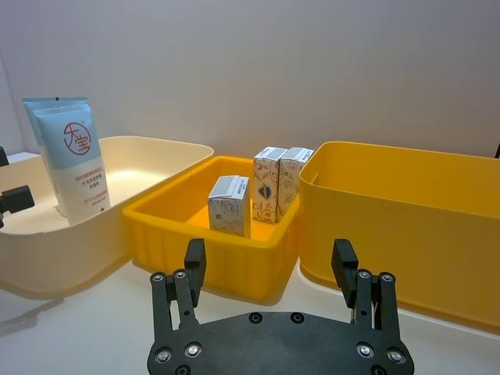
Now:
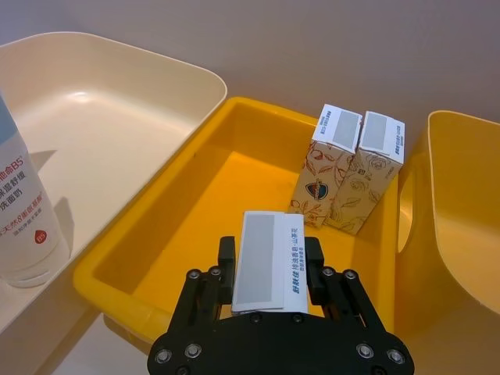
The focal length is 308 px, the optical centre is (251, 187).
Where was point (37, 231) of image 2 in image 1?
[102, 208]
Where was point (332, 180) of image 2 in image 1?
[271, 182]
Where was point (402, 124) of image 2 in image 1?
[312, 150]
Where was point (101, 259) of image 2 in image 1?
[136, 206]
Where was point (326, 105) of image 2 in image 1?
[267, 147]
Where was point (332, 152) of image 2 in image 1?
[266, 163]
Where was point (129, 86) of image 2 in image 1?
[155, 163]
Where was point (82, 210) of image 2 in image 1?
hidden
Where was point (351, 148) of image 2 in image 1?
[276, 159]
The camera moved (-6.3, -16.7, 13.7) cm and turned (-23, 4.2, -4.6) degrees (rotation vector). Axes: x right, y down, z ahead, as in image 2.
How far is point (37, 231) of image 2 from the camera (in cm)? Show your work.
In image 1: (102, 208)
Lens distortion: small
Without the rotation = (102, 208) rotated by (23, -4.2, 4.6) degrees = (66, 64)
Parallax in y = 64 - 231 = -167 px
Pixels from centre = 64 - 187 = -123 px
Depth = (focal length · move down - pixels from centre · move ahead) / parallax = (308 · (-16.7) - (-123) · 13.7) / (-167) = (-5143.6 - (-1685.1)) / (-167) = -3458.5 / (-167) = 20.7 cm
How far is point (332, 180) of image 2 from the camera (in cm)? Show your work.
In image 1: (271, 182)
Lens distortion: small
Without the rotation = (271, 182) rotated by (23, -4.2, 4.6) degrees = (255, 51)
Parallax in y = 51 - 180 = -129 px
Pixels from centre = 51 - 187 = -136 px
Depth = (focal length · move down - pixels from centre · move ahead) / parallax = (308 · (-16.7) - (-136) · 13.7) / (-129) = (-5143.6 - (-1863.2)) / (-129) = -3280.4 / (-129) = 25.4 cm
